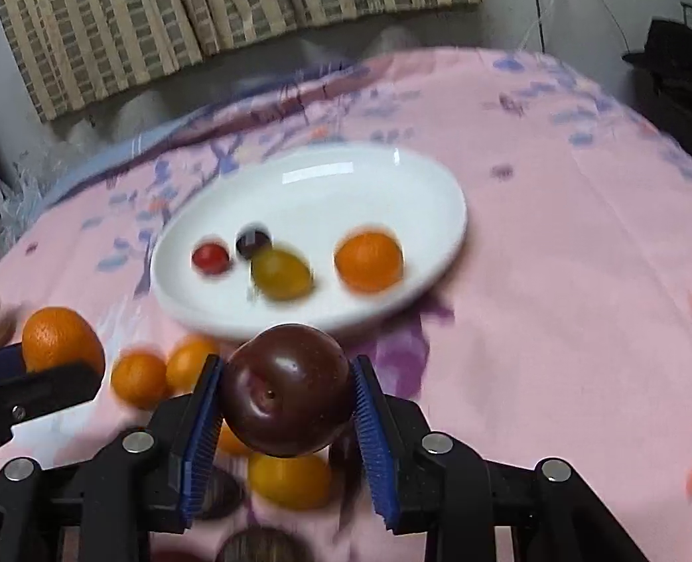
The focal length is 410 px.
Q1. Check: the spot at column 405, row 549 nearer than 12 centimetres to camera? (yes/no)
A1. no

Q2. Check: the spot at column 516, row 74 nearer than 42 centimetres to camera? (yes/no)
A2. no

Q3. Check: the spot at column 64, row 166 nearer than 60 centimetres to camera? (yes/no)
A3. no

Q4. Check: the spot at column 73, row 488 nearer than 13 centimetres to camera? (yes/no)
A4. yes

Q5. Check: the spot at column 454, row 260 nearer than 50 centimetres to camera? (yes/no)
A5. yes

Q6. Check: the spot at column 259, row 107 nearer than 82 centimetres to camera? (yes/no)
A6. yes

Q7. How far is the spot at column 472, row 150 from the spot at column 516, row 74?
A7. 28.9 centimetres

